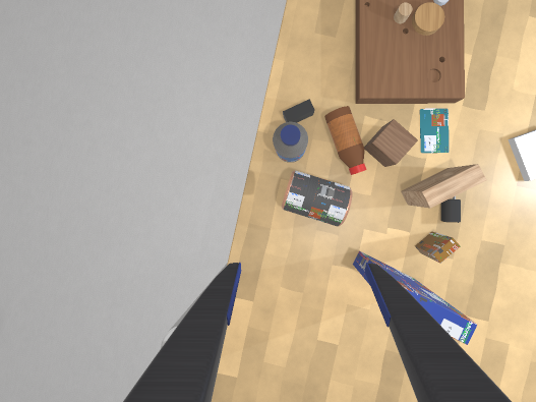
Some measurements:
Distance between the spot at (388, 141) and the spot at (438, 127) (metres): 0.136
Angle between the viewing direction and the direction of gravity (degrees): 6
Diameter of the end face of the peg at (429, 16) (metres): 0.053
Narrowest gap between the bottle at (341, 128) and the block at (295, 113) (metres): 0.021
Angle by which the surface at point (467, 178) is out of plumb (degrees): 90
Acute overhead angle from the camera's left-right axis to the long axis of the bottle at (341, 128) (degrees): 71
